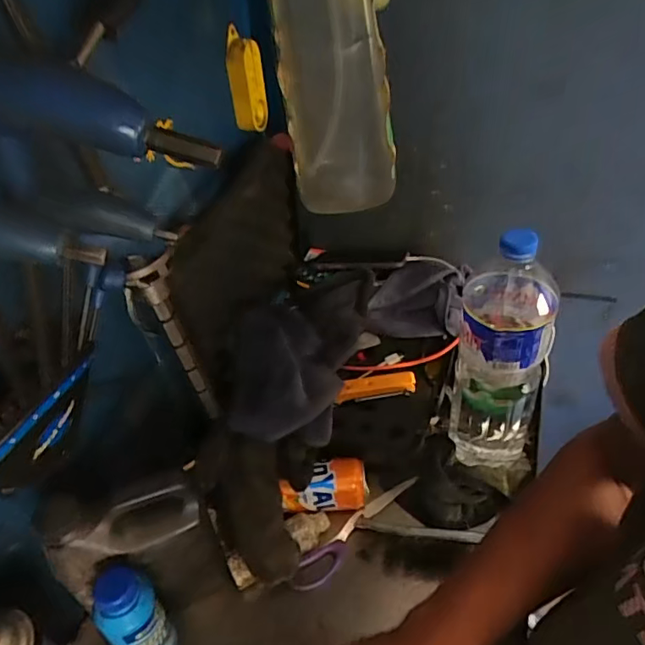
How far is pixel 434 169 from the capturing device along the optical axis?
738 mm

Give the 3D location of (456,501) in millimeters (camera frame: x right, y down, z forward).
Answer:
(152, 202, 580)

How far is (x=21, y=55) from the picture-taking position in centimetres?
34.0

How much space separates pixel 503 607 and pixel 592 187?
0.569 metres

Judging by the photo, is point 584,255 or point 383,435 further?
point 584,255

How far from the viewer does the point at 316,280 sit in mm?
836

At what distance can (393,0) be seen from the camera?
0.339 m

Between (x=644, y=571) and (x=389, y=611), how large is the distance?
34.6 centimetres

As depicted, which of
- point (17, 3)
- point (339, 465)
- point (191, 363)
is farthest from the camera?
point (339, 465)

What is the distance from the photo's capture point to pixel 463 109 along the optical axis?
0.625 metres

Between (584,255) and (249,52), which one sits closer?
(249,52)

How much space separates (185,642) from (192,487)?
0.195 m

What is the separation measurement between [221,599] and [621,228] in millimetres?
718

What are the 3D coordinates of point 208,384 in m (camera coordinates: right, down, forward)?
(-0.125, 0.068, 0.562)

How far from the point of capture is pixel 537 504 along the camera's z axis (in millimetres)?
419

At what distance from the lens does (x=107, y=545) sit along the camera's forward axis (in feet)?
1.403

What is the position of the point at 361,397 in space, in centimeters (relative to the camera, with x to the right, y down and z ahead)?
(4.9, 9.3, 63.5)

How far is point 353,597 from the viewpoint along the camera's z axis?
546mm

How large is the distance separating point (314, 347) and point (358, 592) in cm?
27.7

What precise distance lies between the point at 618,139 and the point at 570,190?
0.285 ft

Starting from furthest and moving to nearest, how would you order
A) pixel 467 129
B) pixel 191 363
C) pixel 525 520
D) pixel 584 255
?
pixel 584 255
pixel 467 129
pixel 191 363
pixel 525 520

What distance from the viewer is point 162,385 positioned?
0.618 metres

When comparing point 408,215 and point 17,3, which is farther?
point 408,215
